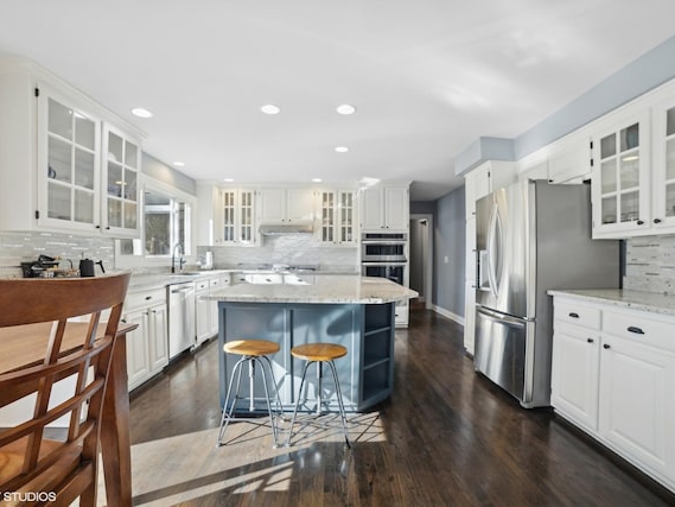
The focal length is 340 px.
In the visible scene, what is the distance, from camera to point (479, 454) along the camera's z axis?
2.03 metres

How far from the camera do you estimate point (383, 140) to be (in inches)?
143

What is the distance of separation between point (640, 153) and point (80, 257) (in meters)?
4.43

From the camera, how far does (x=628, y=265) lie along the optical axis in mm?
2546

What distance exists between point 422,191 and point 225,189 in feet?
11.9

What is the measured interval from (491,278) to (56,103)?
3711 millimetres

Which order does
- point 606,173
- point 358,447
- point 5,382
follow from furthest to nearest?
1. point 606,173
2. point 358,447
3. point 5,382

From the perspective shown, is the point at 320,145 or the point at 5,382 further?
the point at 320,145

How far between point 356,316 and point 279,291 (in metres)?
0.61

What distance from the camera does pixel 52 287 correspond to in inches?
26.9

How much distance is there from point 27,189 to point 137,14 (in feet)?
4.46

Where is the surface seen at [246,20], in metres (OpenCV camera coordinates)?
(-0.50, -1.27, 1.83)

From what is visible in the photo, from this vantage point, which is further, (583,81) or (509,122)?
(509,122)

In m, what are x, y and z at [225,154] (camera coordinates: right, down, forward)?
(-1.40, -1.24, 4.21)

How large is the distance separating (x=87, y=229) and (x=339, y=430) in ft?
8.20

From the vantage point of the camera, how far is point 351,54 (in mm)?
2117

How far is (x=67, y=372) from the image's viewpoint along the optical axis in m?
0.88

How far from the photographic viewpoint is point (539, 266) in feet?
8.43

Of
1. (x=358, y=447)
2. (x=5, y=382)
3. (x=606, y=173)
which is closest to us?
(x=5, y=382)

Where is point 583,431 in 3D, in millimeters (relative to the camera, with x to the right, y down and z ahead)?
(1670, 1210, 2277)

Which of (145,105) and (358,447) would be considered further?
(145,105)

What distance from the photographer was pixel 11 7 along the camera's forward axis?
174 centimetres

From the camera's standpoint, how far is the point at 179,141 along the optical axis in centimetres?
372
